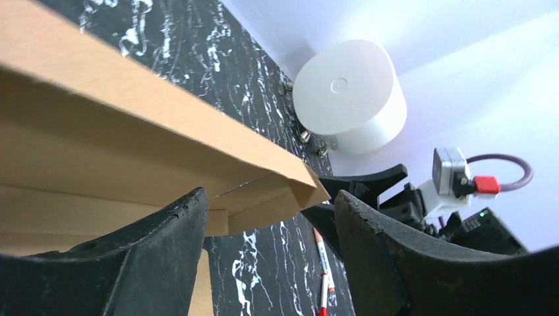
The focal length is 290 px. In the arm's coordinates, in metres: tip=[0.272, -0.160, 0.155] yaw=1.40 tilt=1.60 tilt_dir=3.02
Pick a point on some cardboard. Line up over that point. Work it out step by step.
Cardboard: pixel (115, 141)
Spot straight below the gripper: (100, 253)
Gap right in the picture ~ -0.065 m, after correcting for the viewing angle (in raw pixels, the point is right of the landing spot)
Gap up in the picture ~ 0.002 m
Picture right, in the arm's axes = (cos(yaw), sin(yaw)) = (cos(1.40), sin(1.40)) = (0.170, 0.985)
Picture up, in the arm's axes = (-sin(yaw), cos(yaw)) = (-0.985, 0.170)
Move = gap right * picture right + gap up * picture up = -0.065 * (0.170, 0.985) + 0.002 * (-0.985, 0.170) = (-0.013, -0.064) m
Goal = tip + move = (0.272, -0.160) + (-0.013, -0.064) = (0.259, -0.224) m
Length of the move = sqrt((-0.013)**2 + (-0.064)**2) = 0.065 m
Already lined up (within 0.02 m)? 0.065 >= 0.02, so no
